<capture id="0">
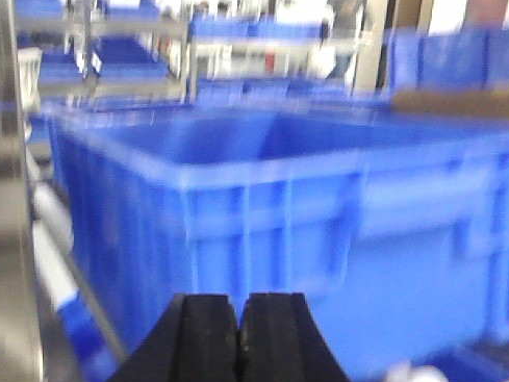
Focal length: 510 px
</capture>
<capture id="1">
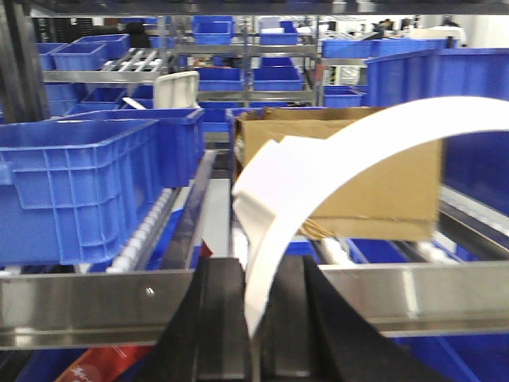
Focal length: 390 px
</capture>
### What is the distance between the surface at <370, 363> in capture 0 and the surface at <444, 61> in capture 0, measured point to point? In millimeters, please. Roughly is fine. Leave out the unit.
817

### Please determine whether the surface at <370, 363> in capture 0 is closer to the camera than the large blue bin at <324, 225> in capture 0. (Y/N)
N

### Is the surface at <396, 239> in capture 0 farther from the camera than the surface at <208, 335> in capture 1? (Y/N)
Y

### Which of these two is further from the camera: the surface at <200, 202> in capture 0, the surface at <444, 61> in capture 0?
surface at <444, 61> in capture 0

